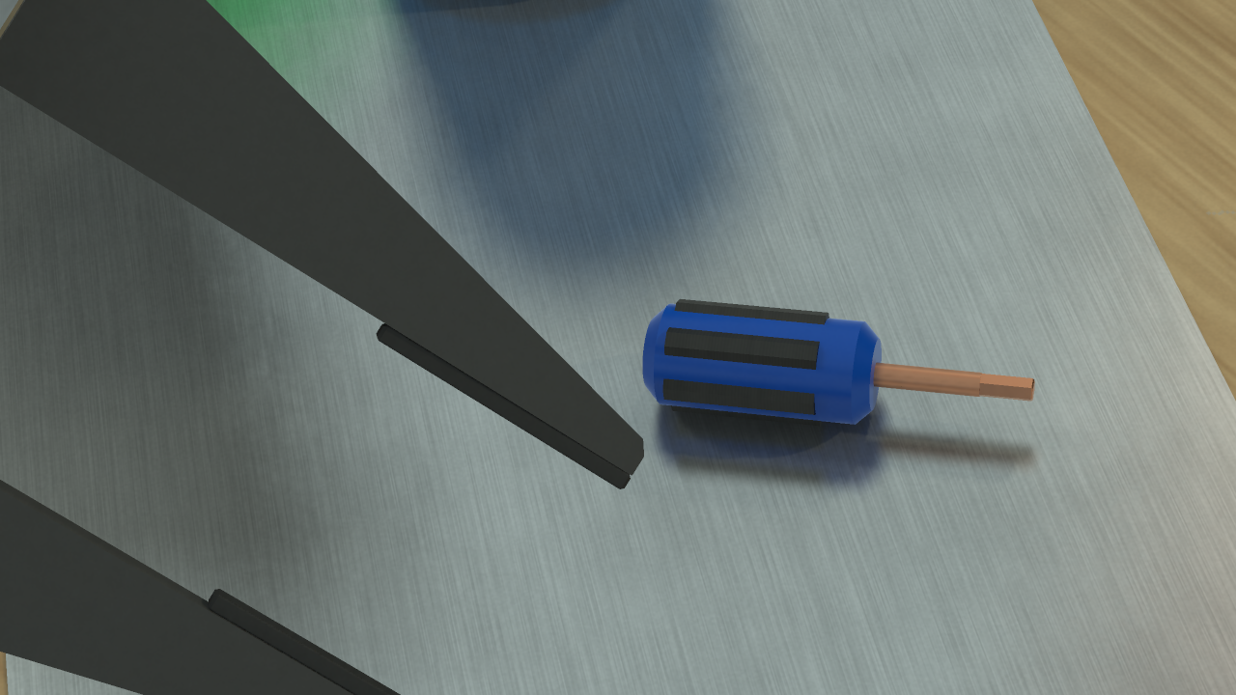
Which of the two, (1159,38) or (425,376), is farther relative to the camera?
(1159,38)

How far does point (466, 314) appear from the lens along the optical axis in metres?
0.317

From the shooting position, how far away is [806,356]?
1.474 feet

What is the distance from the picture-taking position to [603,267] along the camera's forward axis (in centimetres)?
49.8

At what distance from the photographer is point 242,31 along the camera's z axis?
559mm

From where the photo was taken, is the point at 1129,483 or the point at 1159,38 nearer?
the point at 1129,483

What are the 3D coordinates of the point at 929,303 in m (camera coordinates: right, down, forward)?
(0.063, -0.009, 0.480)

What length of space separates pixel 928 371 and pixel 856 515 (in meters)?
0.031

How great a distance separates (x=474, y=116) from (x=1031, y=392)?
151 millimetres

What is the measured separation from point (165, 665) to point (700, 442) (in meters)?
0.170

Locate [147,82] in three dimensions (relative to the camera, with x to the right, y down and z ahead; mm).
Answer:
(-61, -34, 307)

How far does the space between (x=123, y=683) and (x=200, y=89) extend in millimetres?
79

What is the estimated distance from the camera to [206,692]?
0.317 metres

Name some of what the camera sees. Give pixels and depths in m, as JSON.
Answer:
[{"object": "screwdriver", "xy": [786, 365], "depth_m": 0.451}]

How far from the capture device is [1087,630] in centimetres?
42.7

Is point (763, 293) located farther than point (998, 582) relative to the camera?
Yes

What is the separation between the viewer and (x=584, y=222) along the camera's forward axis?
0.507 meters

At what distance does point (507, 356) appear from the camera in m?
0.319
